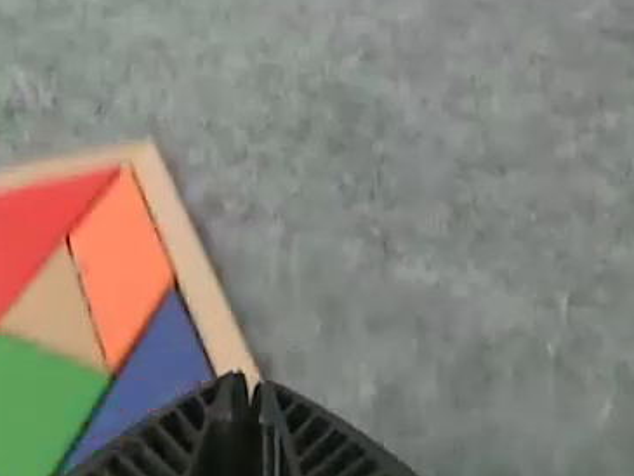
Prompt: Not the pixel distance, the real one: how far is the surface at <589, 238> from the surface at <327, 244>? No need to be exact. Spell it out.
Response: Nine centimetres

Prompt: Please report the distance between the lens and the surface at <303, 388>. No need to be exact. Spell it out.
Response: Twenty-two centimetres

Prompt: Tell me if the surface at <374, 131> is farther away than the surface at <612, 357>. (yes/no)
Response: Yes

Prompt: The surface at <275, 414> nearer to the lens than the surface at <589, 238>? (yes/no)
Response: Yes

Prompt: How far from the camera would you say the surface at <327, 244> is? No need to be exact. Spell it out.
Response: Twenty-five centimetres

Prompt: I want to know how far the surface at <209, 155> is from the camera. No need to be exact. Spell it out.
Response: Twenty-seven centimetres

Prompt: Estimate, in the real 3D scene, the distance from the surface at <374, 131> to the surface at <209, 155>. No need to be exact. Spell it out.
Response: Six centimetres

